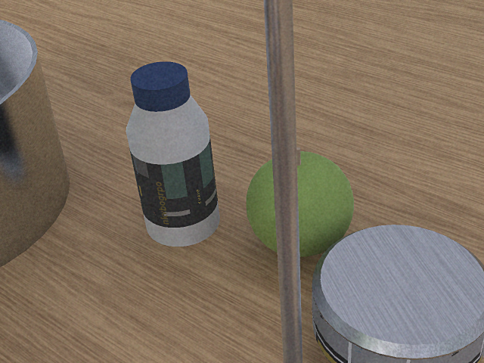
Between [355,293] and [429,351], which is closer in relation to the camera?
[429,351]

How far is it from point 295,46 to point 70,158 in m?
0.223

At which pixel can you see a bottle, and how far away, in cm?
(172, 156), 36.2 cm

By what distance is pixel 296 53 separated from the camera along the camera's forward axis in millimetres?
582

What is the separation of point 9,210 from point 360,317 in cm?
20.7

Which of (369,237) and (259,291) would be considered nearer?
(369,237)

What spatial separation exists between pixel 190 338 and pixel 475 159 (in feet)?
0.739

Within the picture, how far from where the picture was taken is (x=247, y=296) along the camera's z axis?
1.205ft

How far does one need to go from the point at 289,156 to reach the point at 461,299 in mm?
134

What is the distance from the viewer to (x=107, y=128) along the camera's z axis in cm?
50.9

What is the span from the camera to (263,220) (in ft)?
1.189

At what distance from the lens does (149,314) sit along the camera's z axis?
0.363 m

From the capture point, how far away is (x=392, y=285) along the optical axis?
31.9 cm

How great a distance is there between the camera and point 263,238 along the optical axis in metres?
0.371

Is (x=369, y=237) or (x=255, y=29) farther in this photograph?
(x=255, y=29)

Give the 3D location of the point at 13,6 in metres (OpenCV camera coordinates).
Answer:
(-0.237, -0.181, 0.707)

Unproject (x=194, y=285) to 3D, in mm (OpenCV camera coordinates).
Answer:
(-26, 57, 377)

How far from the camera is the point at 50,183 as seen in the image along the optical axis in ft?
1.370
